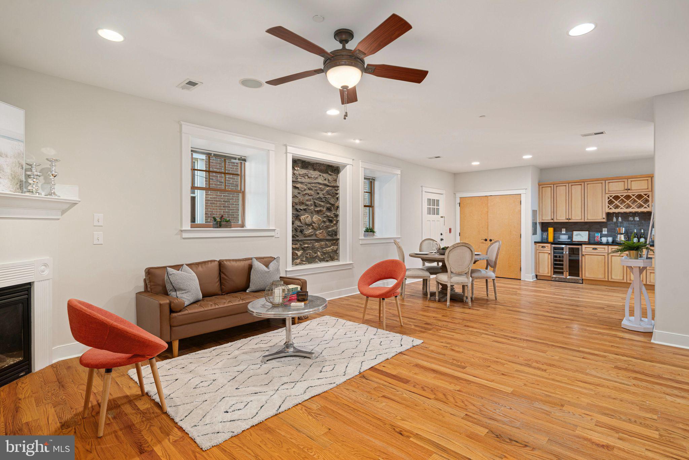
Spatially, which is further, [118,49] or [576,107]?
[576,107]

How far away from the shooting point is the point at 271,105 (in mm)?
4043

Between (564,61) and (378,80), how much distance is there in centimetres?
160

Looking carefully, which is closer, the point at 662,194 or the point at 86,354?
the point at 86,354

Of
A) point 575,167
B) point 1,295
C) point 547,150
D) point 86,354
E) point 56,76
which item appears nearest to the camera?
point 86,354

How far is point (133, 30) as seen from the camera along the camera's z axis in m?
2.49

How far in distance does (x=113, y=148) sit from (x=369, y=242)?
433cm

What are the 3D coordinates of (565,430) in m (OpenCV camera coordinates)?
(1.34, 1.22, 2.10)

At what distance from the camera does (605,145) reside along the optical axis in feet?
19.7

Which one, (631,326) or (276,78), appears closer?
(276,78)

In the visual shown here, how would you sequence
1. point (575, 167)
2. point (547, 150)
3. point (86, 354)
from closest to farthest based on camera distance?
point (86, 354) → point (547, 150) → point (575, 167)

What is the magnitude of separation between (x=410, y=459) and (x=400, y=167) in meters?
6.11

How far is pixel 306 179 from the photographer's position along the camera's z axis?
584 centimetres

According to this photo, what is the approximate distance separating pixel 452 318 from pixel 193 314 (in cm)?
324

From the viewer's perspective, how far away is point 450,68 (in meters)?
3.08

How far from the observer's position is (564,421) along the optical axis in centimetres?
220

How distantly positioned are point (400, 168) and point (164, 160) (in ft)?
15.4

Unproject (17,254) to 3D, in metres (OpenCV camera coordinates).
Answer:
(-2.71, 0.20, 2.86)

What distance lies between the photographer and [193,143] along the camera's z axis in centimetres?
448

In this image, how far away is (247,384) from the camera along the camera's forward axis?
2.71 m

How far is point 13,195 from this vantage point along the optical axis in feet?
8.74

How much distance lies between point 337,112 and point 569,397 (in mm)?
3641

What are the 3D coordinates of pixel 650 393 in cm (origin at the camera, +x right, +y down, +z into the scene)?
(226, 121, 255)
